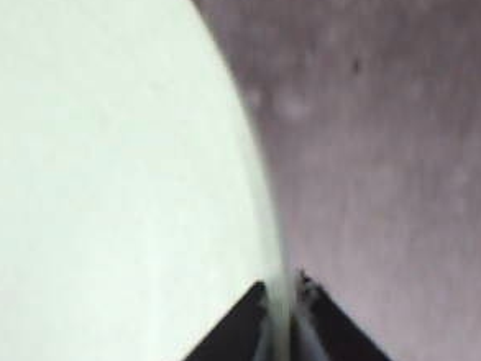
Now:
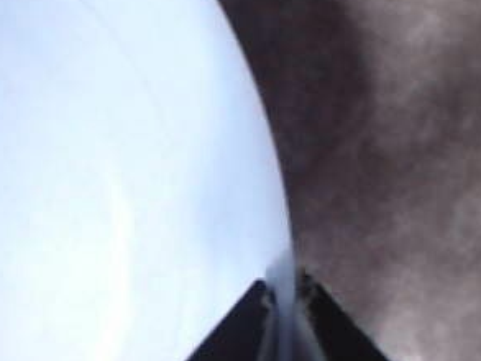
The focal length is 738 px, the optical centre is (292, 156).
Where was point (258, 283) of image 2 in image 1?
on the gripper
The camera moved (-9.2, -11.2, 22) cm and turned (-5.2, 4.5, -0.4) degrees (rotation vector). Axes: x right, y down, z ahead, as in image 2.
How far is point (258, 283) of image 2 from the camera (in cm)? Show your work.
In image 1: it moves with the camera, so can't triangulate
Estimated depth ≈ 12.8 cm
